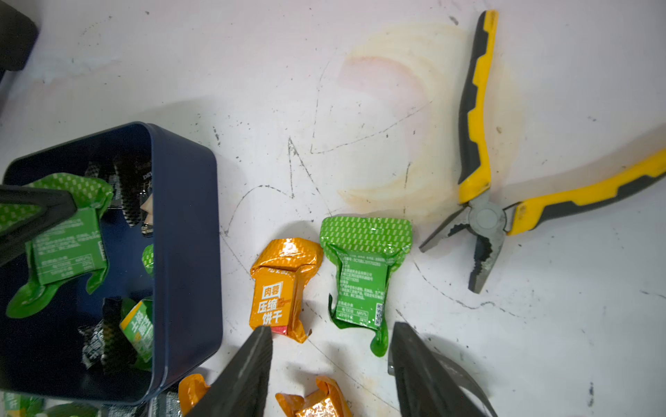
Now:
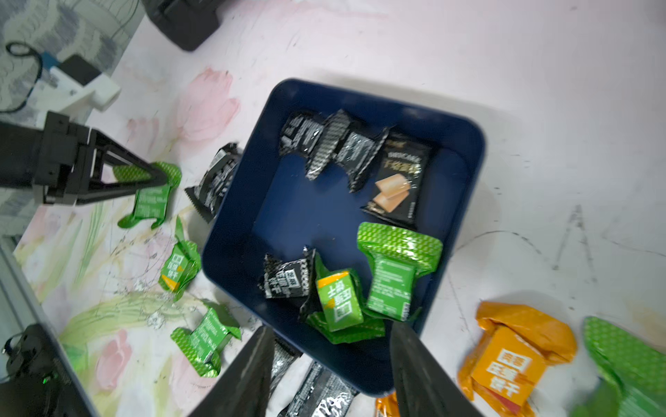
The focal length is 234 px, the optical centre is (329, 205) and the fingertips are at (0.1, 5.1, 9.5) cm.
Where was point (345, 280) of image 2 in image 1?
[142, 308]
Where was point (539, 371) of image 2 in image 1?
[292, 287]
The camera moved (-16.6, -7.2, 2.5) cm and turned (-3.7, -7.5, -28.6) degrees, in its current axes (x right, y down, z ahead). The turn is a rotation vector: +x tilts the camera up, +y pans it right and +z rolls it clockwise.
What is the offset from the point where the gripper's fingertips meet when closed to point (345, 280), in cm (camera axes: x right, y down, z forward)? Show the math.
Match in image 1: (142, 308)
Lens distortion: small
Without the rotation = (142, 308) rotated by (3.7, 7.5, 28.6) degrees = (169, 199)
Disparity in x = 169 − 345 = -176 px
Pixels from centre = 169 − 329 = -160 px
Depth = (focal length × move right − pixels from centre × move ahead) ÷ disparity = (234 × (-16.6) − (-160) × 2.5) ÷ (-176) = (-3884.4 − (-400)) ÷ (-176) = -3484.4 ÷ (-176) = 19.8 cm
Right of the camera ≈ 1.4 cm
Down from the camera ≈ 5.9 cm
From the fingertips = (right, down, depth) − fingertips = (1.4, 5.9, 19.8) − (0.1, 5.1, 9.5) = (1.3, 0.8, 10.3) cm
Between the fingers? no
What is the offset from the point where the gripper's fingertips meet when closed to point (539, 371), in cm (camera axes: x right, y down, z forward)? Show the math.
Match in image 1: (292, 287)
Lens distortion: small
Without the rotation = (292, 287) rotated by (3.7, 7.5, 28.6) degrees = (292, 250)
Disparity in x = 292 − 539 = -247 px
Pixels from centre = 292 − 329 = -37 px
Depth = (focal length × move right − pixels from centre × move ahead) ÷ disparity = (234 × (-16.6) − (-37) × 2.5) ÷ (-247) = (-3884.4 − (-92.5)) ÷ (-247) = -3791.9 ÷ (-247) = 15.4 cm
Right of the camera ≈ 13.9 cm
Down from the camera ≈ 10.3 cm
From the fingertips = (right, down, depth) − fingertips = (13.9, 10.3, 15.4) − (0.1, 5.1, 9.5) = (13.8, 5.2, 5.9) cm
Between the fingers? no
